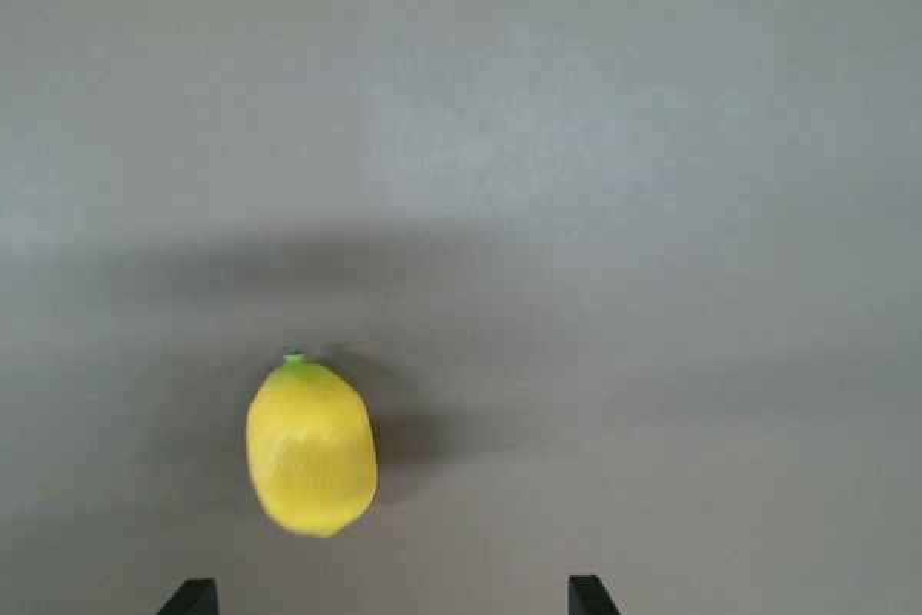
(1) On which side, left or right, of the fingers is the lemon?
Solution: Left
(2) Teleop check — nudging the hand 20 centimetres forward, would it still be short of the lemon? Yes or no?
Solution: No
